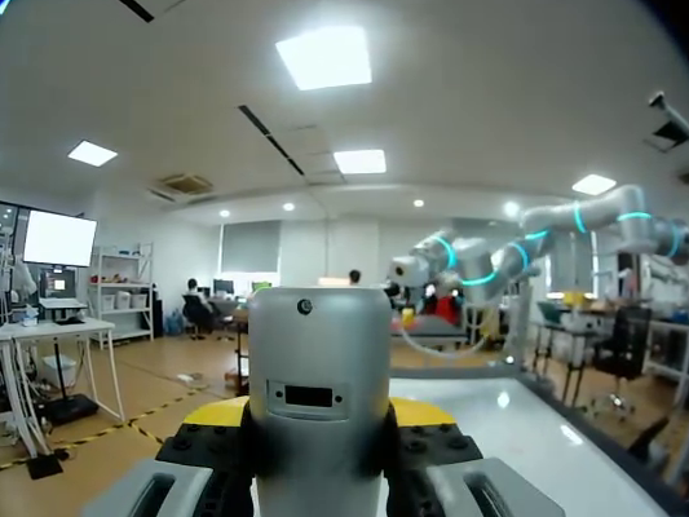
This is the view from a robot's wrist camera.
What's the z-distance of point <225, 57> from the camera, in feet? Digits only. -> 4.9
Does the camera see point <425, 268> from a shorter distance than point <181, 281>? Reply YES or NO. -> YES
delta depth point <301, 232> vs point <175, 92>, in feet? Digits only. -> 11.6
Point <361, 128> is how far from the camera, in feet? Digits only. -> 8.7
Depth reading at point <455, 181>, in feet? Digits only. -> 12.6
